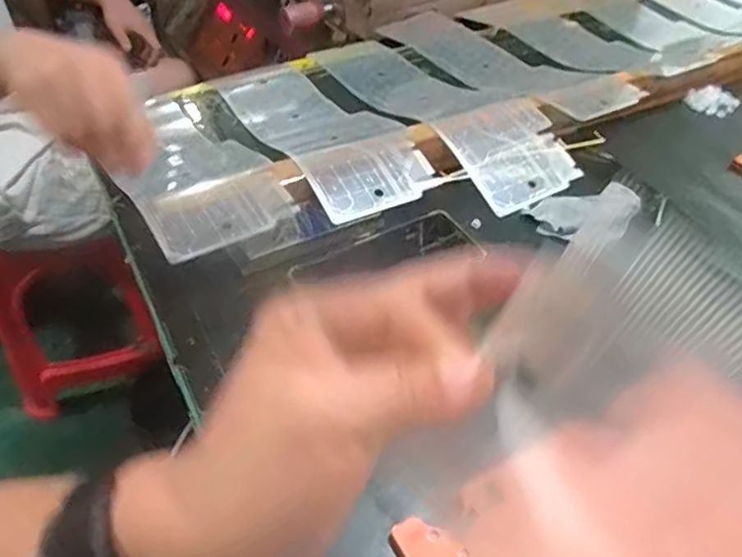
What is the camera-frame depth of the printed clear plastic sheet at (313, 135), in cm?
69.7
